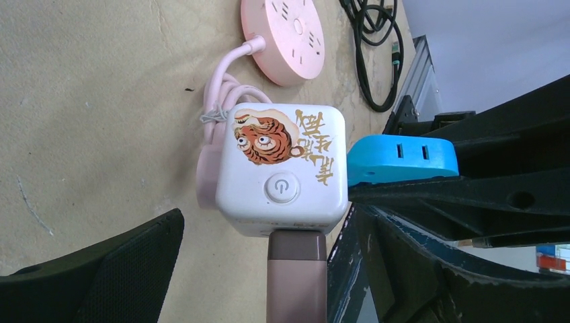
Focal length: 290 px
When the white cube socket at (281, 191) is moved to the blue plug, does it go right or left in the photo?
right

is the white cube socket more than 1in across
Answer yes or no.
Yes.

